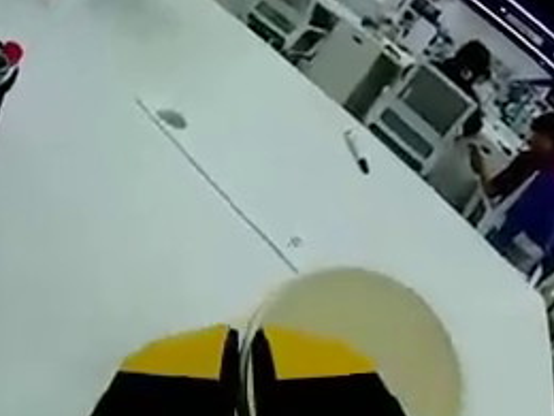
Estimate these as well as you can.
Q1. The spot at 282,355 and the spot at 535,67: which one is nearer to the camera? Use a full sentence.
A1. The spot at 282,355 and the spot at 535,67 differ in depth, and the closer of them is the spot at 282,355.

Q2. I'm trying to tell which is farther from the camera, the spot at 540,180 or the spot at 474,126. Use a full sentence.
A2. When the spot at 540,180 and the spot at 474,126 are compared by camera distance, the farther is the spot at 474,126.

Q3. Which is farther out, the spot at 452,165 or the spot at 50,41? Use a full sentence.
A3. Between the spot at 452,165 and the spot at 50,41, the more distant from the lens is the spot at 452,165.

